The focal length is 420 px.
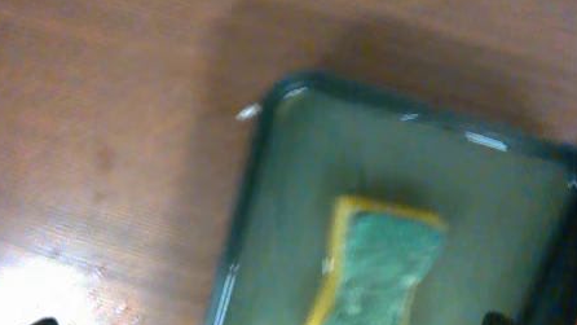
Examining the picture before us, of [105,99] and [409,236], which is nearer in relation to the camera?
[409,236]

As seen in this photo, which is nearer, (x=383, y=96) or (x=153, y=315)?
(x=383, y=96)

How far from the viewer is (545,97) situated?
9.43 inches

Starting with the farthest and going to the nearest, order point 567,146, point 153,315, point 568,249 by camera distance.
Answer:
point 153,315, point 568,249, point 567,146

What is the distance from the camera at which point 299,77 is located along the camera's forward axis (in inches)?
9.46

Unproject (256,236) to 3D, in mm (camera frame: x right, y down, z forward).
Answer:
(-19, 45, 252)

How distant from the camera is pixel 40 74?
0.244 metres

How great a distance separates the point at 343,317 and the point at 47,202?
192 millimetres

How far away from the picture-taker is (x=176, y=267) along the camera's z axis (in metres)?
0.257

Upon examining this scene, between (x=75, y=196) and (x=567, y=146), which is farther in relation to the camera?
(x=75, y=196)

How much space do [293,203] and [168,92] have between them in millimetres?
97

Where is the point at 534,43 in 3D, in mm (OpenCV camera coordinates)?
(134, -65, 236)

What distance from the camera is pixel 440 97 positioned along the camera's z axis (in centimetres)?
24.1

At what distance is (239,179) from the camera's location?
0.249 meters

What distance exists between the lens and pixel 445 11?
0.772ft

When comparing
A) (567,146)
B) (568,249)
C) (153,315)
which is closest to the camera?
(567,146)

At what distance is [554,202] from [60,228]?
0.973 ft

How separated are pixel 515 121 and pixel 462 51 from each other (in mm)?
50

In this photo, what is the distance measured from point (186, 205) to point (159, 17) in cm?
10.9

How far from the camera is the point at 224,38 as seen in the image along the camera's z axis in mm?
240

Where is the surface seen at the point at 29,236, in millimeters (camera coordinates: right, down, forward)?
(-165, 47, 257)

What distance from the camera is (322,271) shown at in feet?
0.830

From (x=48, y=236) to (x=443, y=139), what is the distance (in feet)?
0.809
